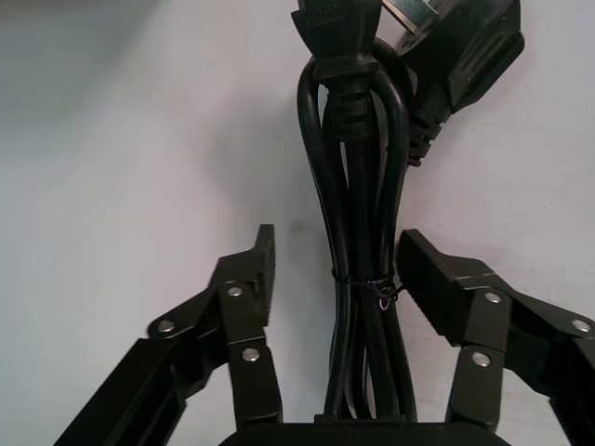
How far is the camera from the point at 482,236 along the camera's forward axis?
15.4 centimetres

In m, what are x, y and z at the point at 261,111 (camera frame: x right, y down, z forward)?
(-0.015, -0.046, 0.169)

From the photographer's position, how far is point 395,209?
13.7cm

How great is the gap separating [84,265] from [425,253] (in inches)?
7.34

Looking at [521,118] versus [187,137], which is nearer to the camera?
[521,118]

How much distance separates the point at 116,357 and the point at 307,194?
0.160m

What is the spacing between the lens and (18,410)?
0.290m

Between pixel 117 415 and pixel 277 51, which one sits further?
pixel 277 51

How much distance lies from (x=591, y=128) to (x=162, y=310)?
20.9cm

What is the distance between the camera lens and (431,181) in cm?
15.5

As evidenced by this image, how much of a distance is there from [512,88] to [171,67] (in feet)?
0.447

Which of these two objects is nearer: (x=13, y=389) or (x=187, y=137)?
(x=187, y=137)

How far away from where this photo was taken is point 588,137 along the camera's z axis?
13.4cm

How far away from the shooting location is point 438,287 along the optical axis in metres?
0.127

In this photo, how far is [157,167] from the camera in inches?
7.62

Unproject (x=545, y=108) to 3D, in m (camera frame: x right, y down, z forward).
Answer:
(0.086, -0.040, 0.136)

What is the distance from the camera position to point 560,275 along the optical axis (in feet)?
0.489

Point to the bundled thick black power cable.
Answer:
(356, 186)
